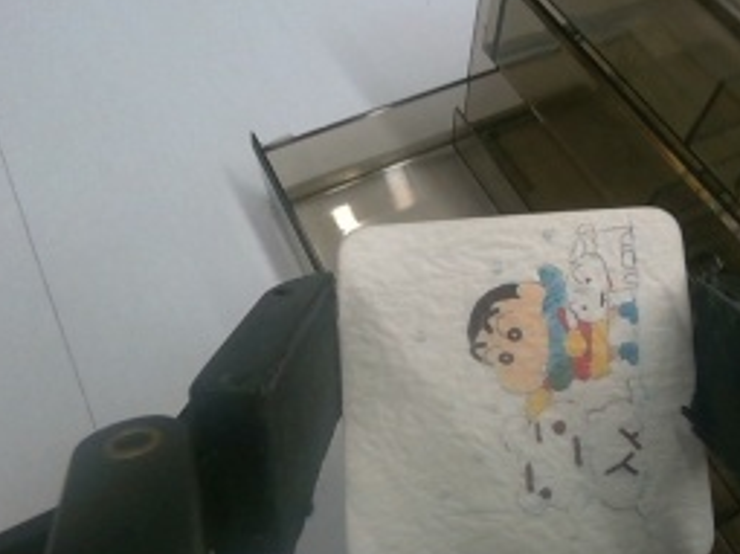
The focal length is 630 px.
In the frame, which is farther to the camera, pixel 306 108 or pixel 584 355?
pixel 306 108

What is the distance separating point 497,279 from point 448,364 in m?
0.013

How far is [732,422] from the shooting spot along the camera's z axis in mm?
74

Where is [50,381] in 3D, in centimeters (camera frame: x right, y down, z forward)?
(-8.5, 2.8, 18.3)

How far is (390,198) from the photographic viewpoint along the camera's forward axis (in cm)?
20.9

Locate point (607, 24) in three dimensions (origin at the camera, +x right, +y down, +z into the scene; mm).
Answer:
(54, -58, 138)

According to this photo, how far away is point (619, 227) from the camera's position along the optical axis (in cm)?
8.4

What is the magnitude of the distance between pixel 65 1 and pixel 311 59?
10.0 centimetres

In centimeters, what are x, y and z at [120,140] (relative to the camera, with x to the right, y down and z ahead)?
(-8.3, -4.6, 22.7)

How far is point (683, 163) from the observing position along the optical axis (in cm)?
13.0

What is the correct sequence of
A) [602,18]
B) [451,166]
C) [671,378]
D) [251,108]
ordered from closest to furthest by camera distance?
[671,378], [602,18], [451,166], [251,108]

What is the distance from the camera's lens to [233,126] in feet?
0.754

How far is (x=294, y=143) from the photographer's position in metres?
0.187

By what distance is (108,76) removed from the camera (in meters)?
0.243

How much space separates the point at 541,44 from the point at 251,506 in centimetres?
14.1

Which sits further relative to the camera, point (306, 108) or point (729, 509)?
point (306, 108)

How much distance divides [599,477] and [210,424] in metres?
0.049

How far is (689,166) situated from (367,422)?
0.303ft

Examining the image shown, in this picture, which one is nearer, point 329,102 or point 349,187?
point 349,187

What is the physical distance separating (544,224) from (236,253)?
13.3cm

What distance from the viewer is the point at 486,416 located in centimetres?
8.4

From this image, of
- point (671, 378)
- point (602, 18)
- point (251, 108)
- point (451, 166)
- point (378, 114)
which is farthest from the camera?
point (251, 108)

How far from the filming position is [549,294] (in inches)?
3.31
